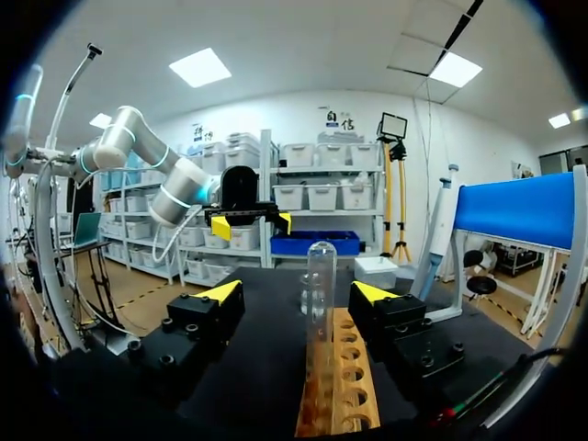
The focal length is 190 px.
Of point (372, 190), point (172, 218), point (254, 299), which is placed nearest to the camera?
point (172, 218)

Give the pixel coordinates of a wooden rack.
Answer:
(338, 385)

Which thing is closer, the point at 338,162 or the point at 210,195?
the point at 210,195

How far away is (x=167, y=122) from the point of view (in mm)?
2634

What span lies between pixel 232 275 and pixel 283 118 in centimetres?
229.8

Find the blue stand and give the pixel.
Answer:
[519, 209]

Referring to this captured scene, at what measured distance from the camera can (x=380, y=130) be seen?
1.481 m

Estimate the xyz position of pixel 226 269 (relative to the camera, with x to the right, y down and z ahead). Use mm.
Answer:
(-774, 594, 1939)

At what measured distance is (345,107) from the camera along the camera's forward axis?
2268 mm

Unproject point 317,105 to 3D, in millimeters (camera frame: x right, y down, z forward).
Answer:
(261, -1477, 2313)

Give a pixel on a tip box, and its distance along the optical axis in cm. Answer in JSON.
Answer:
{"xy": [376, 271], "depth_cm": 48.3}

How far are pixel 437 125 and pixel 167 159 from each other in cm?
318.0

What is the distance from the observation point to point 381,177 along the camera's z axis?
1.958 meters

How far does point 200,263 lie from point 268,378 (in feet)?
7.163

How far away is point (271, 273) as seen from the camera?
0.680 metres

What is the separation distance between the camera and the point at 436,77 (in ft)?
4.899

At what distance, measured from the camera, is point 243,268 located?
719mm

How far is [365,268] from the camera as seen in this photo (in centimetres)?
50.0

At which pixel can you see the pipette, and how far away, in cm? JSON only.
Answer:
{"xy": [440, 241], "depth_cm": 22.8}

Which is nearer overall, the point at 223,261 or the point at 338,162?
the point at 338,162

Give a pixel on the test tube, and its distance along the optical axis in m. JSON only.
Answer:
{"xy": [318, 277], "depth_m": 0.124}

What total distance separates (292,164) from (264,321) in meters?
1.649
